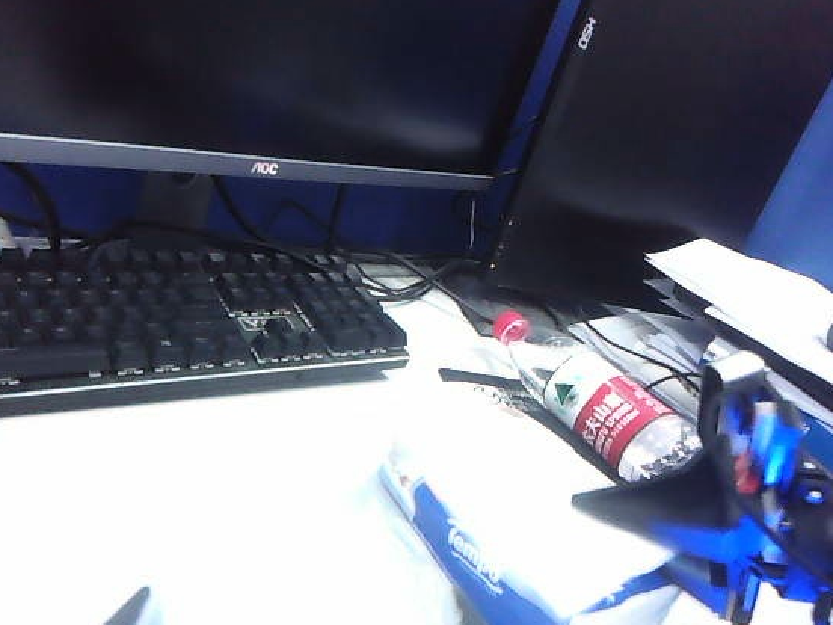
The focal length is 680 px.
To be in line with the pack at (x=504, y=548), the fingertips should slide 77 millimetres right.
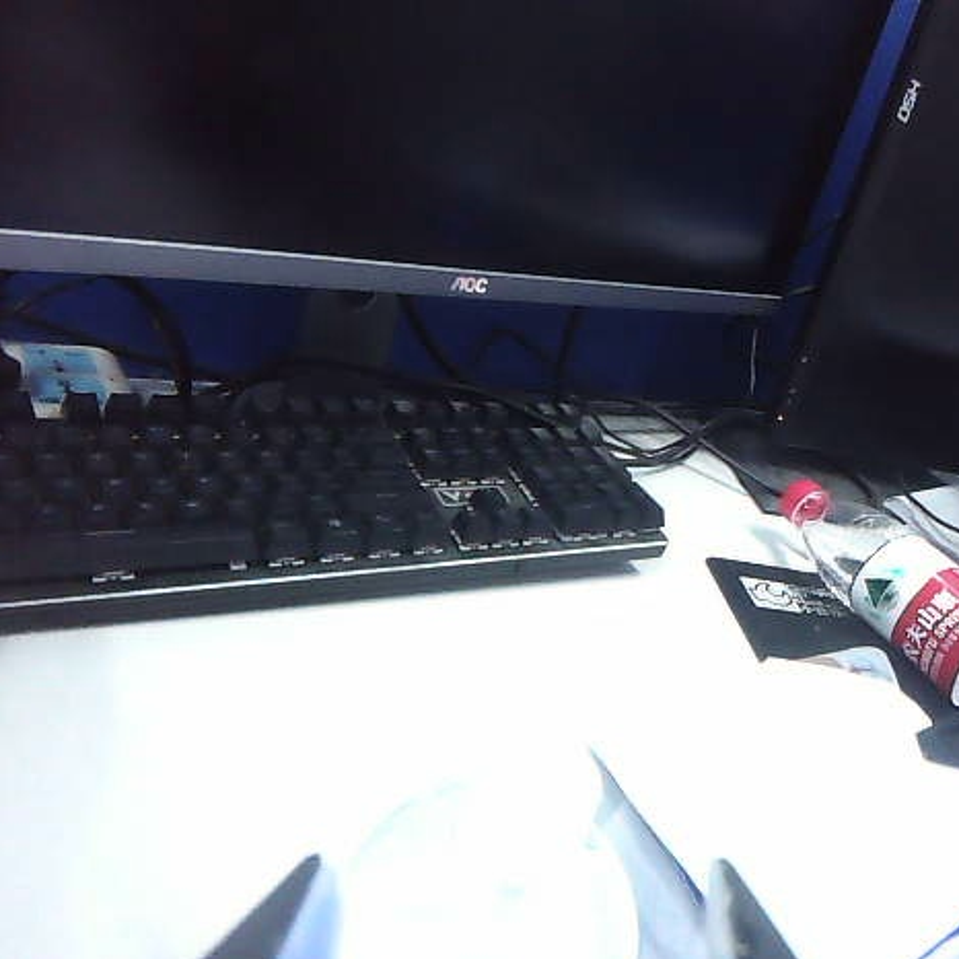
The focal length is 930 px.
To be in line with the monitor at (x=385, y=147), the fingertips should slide 103 millimetres left.
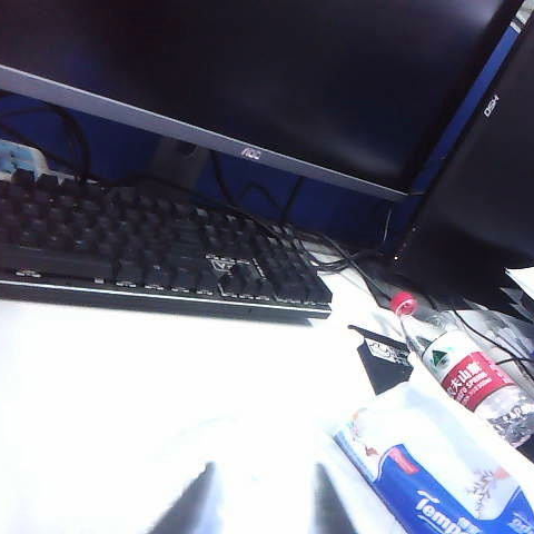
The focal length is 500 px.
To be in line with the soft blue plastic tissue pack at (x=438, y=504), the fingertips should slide 90 millimetres right.
